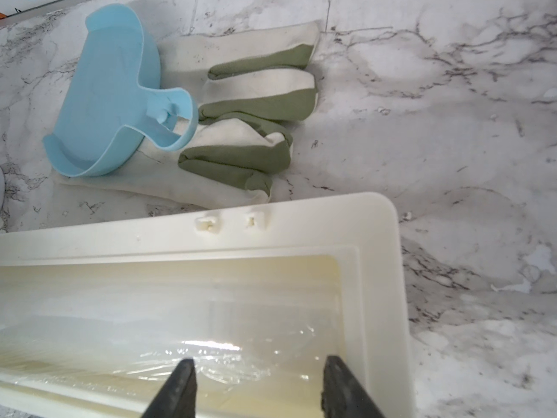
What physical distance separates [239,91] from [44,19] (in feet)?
1.084

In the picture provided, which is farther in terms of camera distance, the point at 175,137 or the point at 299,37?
the point at 299,37

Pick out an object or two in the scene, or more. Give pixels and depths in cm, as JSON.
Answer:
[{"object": "light-blue scoop", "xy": [111, 92], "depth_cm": 25.3}]

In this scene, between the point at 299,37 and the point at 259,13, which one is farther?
the point at 259,13

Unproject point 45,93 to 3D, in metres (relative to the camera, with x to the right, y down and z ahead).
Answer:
(-0.269, -0.124, 0.308)

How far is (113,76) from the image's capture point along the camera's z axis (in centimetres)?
25.4

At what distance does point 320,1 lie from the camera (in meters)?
0.212

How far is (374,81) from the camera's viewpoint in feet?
0.619

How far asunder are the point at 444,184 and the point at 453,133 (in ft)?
0.091

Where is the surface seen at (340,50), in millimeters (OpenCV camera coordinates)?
(41, -100, 200)

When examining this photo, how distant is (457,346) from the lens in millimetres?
152

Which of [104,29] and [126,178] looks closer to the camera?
[126,178]

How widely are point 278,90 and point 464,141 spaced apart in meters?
0.113

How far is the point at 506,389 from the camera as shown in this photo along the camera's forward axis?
143 millimetres

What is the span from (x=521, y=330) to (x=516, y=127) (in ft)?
0.309

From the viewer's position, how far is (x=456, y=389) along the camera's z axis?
0.148m

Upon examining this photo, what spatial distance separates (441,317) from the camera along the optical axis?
0.156 meters

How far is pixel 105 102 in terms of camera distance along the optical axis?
0.834 ft
